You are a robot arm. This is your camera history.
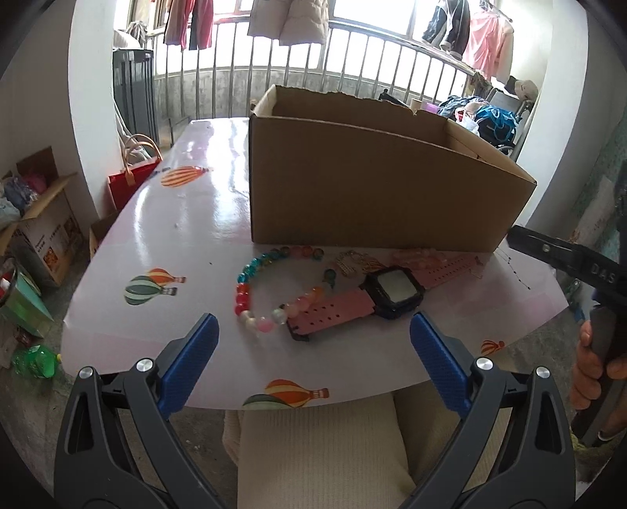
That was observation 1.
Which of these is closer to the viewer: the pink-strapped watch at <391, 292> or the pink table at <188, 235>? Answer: the pink-strapped watch
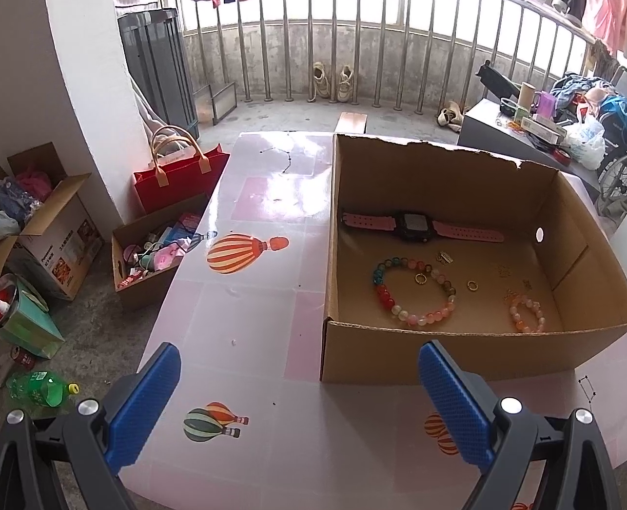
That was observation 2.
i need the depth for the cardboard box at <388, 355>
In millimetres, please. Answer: 178 mm
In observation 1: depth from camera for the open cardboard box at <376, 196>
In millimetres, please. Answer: 186 mm
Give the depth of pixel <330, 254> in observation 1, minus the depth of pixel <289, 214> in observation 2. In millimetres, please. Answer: -162 mm
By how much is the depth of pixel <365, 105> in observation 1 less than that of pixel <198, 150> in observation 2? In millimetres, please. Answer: 559 mm
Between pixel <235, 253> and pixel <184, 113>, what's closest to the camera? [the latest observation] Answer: pixel <235, 253>
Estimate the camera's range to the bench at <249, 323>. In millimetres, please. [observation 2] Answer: 277 mm
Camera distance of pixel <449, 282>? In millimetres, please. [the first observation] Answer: 208 mm
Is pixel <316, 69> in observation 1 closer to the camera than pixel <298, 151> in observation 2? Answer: no
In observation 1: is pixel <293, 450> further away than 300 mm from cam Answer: no
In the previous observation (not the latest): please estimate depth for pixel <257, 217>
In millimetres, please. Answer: 193 mm
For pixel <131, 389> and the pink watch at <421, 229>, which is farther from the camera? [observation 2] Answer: the pink watch at <421, 229>
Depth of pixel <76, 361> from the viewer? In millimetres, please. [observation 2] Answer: 664 mm
